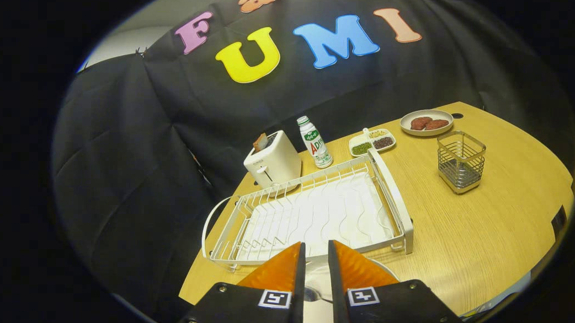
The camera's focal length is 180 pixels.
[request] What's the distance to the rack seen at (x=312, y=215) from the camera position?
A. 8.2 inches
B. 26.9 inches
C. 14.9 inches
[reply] C.
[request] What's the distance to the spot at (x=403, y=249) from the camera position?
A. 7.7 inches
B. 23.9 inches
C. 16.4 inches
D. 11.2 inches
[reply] A.
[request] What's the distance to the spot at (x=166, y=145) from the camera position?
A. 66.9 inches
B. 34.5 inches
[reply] B.
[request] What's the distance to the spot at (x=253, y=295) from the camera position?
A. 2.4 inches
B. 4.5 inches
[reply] A.
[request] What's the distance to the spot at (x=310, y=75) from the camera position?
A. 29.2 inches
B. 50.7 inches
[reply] A.
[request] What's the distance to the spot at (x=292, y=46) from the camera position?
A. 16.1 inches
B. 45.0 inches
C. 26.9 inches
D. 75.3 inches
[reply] C.
